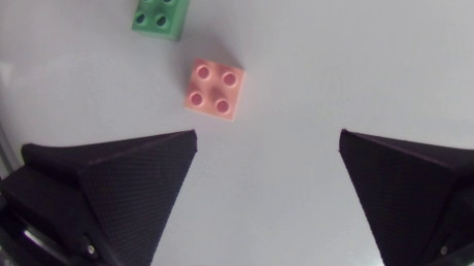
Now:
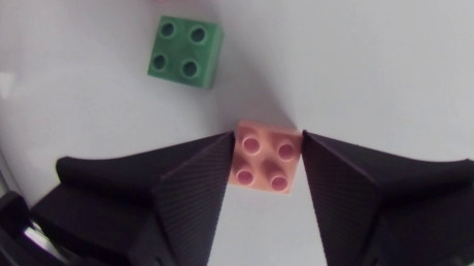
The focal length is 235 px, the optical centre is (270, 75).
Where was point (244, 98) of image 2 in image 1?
[203, 47]
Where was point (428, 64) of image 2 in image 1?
[363, 20]
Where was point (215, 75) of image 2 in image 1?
[182, 31]
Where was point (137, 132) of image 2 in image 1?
[121, 80]
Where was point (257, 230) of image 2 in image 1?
[215, 165]
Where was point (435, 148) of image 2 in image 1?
[379, 96]
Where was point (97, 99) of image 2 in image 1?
[91, 58]
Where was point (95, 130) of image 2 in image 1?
[88, 84]
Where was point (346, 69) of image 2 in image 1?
[284, 23]
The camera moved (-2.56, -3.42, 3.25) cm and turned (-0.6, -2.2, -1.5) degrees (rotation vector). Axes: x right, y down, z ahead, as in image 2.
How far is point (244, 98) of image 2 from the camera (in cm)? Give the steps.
In image 1: (203, 47)
Lens distortion: small
Corrected for the turn = (203, 47) rotated by (0.6, 2.2, 1.5) degrees = (213, 43)
Disparity in y = 43 - 98 = -55 px
Pixels from centre = 43 - 75 = -32 px
Depth = (focal length × move down - pixels from centre × move ahead) / disparity = (235 × (-3.42) - (-32) × 3.25) / (-55) = (-803.7 - (-104)) / (-55) = -699.7 / (-55) = 12.7 cm
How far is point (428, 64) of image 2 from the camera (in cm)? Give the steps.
In image 1: (363, 20)
Lens distortion: too large to triangulate
Depth by eye ≈ 12.9 cm
